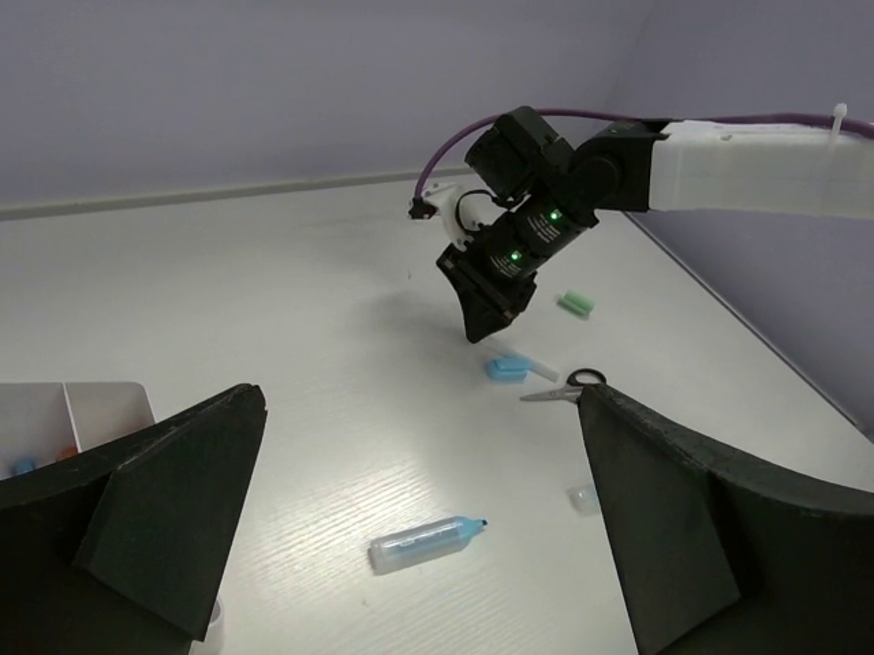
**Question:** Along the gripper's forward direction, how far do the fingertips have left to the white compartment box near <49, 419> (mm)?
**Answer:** approximately 104 millimetres

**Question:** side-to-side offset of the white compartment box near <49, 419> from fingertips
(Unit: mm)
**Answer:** 264 millimetres to the left

